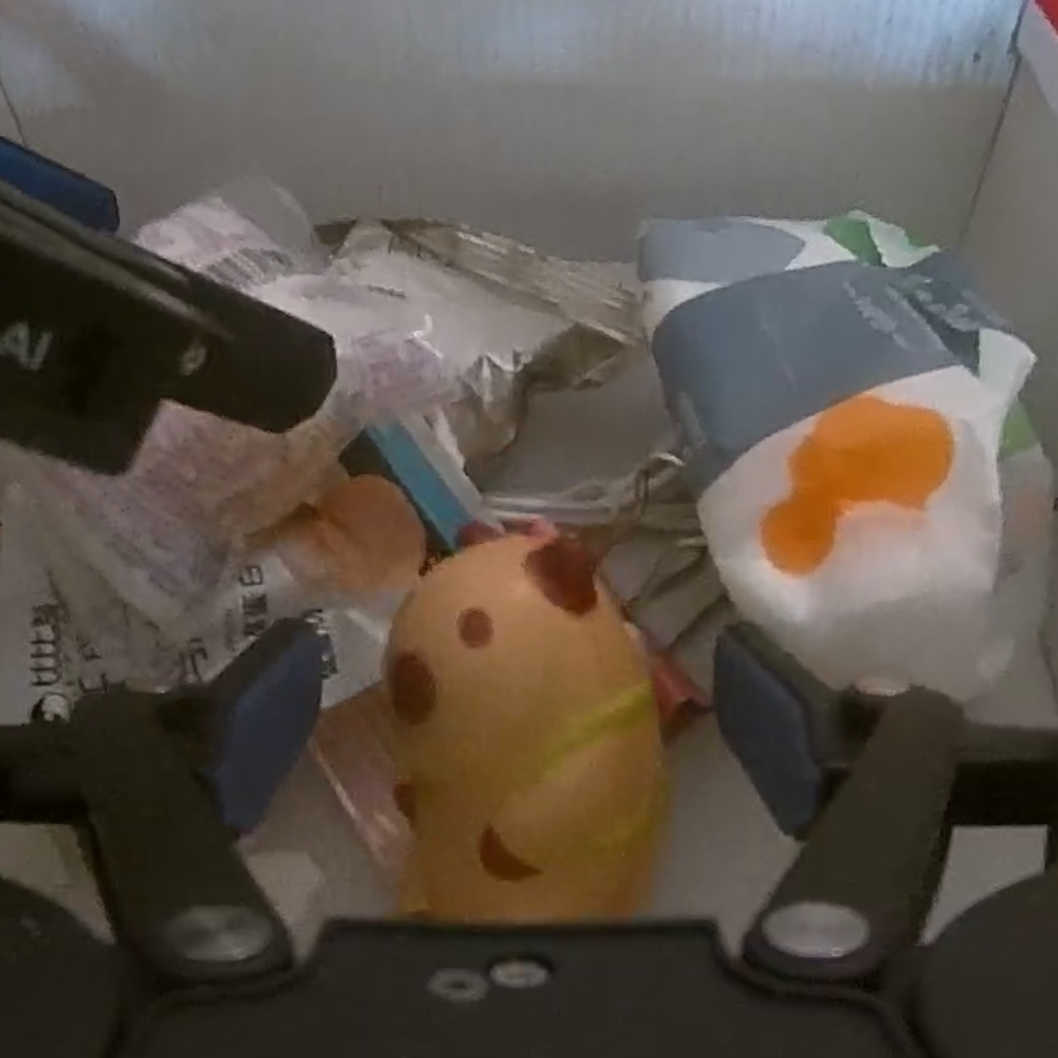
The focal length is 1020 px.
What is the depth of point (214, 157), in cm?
26.5
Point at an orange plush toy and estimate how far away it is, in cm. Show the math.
Location: (517, 675)
Endpoints: (393, 740), (657, 717)
Apparent span = √((657 - 393)² + (740 - 717)²) = 265 px
True span ≈ 4.1 cm
Distance from the camera = focal length × true span / apparent span = 1020 × 4.1 / 265 = 15.8 cm
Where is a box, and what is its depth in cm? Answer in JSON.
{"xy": [555, 86], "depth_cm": 24.7}
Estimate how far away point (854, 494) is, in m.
0.16
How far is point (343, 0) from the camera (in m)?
0.23
